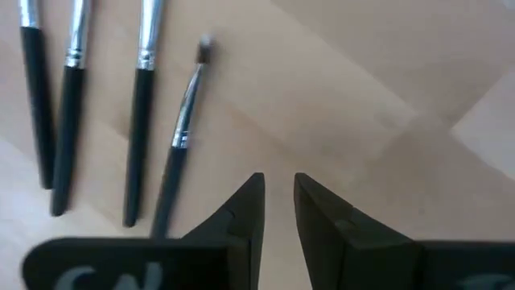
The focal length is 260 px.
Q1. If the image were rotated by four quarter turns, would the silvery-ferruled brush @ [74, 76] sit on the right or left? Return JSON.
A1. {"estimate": "left"}

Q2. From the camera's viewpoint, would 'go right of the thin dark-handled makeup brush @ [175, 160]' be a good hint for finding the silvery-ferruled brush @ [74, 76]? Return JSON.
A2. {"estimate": "no"}

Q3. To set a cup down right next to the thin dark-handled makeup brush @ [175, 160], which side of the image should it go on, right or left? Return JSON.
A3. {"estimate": "left"}

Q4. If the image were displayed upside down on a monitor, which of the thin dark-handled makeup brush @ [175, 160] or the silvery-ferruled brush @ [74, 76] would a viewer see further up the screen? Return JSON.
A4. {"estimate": "the thin dark-handled makeup brush"}

